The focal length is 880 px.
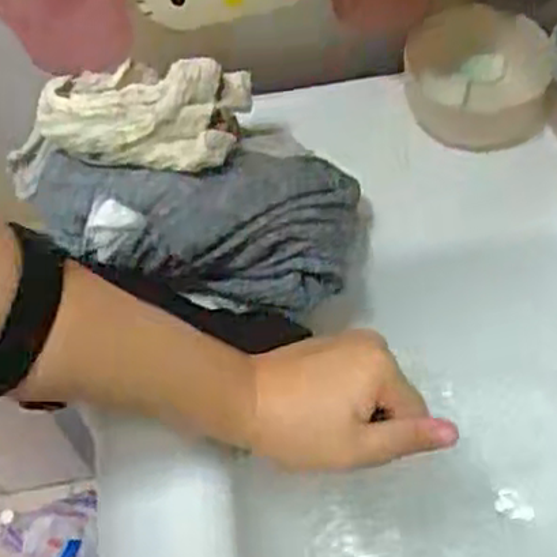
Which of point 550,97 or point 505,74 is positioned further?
point 505,74

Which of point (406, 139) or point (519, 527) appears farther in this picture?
point (406, 139)

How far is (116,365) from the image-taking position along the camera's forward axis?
41.5cm

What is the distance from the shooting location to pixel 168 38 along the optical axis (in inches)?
24.18

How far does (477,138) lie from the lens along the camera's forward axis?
654mm

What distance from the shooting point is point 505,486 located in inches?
24.12

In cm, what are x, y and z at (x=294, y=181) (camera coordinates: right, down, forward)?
(1.0, -6.0, 54.8)

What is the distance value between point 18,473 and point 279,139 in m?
0.955

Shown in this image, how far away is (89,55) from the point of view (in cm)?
64.2

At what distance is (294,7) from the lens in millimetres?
597

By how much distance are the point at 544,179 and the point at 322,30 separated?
0.636 ft

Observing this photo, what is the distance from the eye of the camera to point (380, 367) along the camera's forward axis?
1.468ft

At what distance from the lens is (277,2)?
590mm

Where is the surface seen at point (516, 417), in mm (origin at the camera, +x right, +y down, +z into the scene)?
(168, 98, 627)

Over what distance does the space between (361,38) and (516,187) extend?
158 mm

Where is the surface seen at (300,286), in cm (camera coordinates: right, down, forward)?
(1.4, 0.5, 57.5)

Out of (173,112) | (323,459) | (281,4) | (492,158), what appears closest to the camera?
(323,459)

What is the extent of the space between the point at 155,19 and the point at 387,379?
0.986 ft

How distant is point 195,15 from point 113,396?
0.961ft

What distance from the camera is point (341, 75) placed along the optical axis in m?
0.682

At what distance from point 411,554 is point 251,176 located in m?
0.276

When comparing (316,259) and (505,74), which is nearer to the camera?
(316,259)

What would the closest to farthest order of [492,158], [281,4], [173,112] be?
[173,112] < [281,4] < [492,158]
